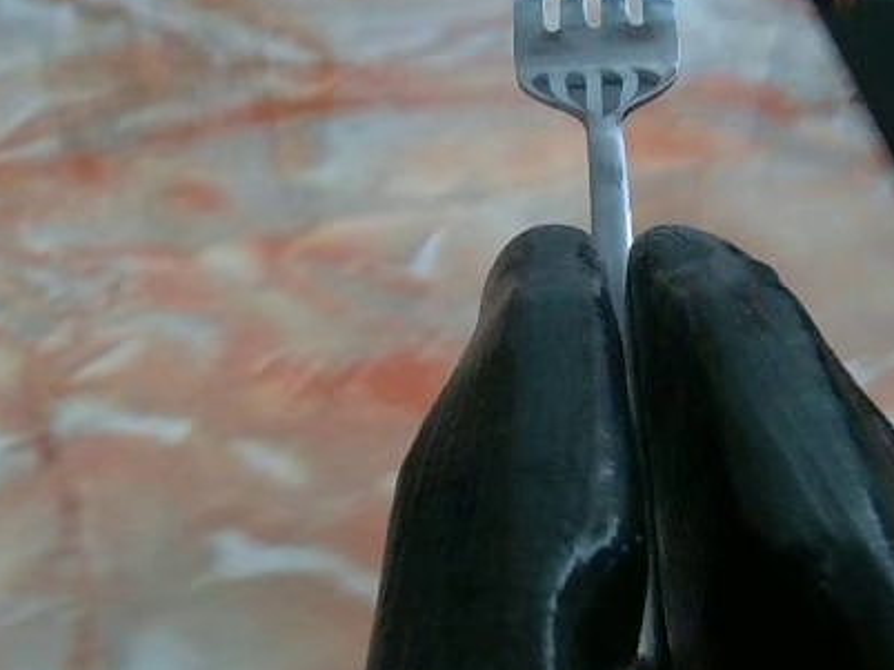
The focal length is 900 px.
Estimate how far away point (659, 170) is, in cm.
34.7
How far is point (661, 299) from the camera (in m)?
0.081
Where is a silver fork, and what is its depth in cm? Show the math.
Pixel: (592, 72)
Endpoints: (517, 67), (674, 67)
Span in pixels = 674 - 517 = 157 px
Real span ≈ 2.3 cm
Depth = focal length · real span / span in pixels = 900 · 2.3 / 157 = 13.2 cm
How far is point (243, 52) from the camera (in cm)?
44.2
